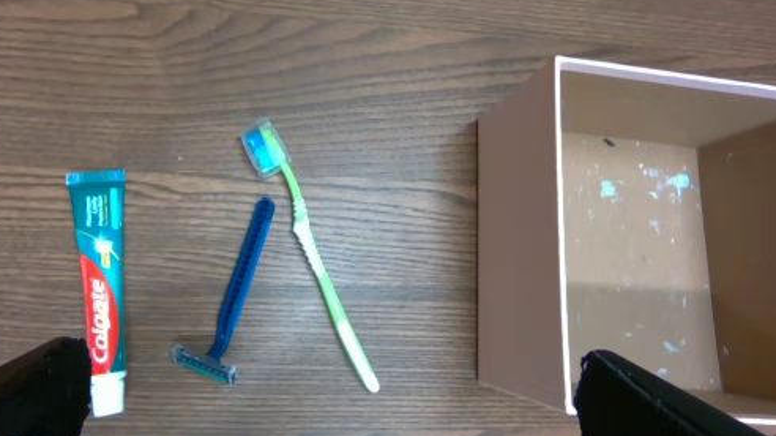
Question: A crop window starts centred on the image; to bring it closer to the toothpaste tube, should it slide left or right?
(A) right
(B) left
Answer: B

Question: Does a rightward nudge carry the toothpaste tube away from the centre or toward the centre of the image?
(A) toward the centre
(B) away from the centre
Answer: A

